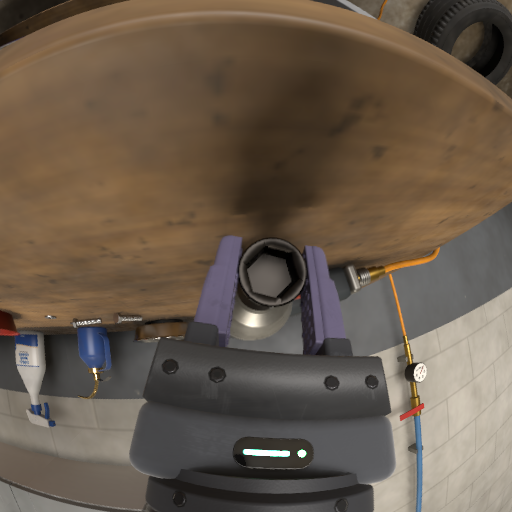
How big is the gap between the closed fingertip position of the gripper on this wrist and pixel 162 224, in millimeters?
65

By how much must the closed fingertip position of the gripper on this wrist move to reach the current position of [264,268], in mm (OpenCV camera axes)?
(-4, 8, -3)

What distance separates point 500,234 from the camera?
3.396ft

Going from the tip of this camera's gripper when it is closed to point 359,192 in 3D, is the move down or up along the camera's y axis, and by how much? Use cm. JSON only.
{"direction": "up", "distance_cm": 3.7}

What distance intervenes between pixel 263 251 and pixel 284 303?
31 millimetres

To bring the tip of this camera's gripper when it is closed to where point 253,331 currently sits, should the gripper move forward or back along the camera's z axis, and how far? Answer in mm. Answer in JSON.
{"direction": "forward", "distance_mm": 54}

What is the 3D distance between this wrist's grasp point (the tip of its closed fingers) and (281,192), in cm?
3.3

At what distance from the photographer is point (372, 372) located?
65mm

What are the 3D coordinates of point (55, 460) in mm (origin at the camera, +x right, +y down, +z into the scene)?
(-624, 636, 416)

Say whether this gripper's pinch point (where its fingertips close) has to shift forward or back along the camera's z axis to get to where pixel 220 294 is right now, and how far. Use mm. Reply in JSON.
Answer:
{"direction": "back", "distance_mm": 36}

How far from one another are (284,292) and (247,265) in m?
0.02

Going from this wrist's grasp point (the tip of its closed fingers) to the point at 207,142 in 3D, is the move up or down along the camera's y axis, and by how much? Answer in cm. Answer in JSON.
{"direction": "up", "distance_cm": 4.1}

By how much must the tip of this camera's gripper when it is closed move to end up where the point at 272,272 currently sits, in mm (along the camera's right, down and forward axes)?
(0, 10, -3)

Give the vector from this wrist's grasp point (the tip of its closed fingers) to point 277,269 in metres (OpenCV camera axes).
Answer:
(0.003, 0.008, -0.003)

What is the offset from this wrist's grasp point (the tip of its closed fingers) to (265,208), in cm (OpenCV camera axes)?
(-0.3, -2.6, 1.4)

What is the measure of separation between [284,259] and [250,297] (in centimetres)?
3.1

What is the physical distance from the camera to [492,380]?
713 mm

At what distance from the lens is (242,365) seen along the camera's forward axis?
6.4 cm

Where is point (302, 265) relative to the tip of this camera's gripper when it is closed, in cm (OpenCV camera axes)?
(1.3, 0.6, -1.9)

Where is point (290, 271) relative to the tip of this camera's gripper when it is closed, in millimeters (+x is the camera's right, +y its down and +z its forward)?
(9, 9, -4)
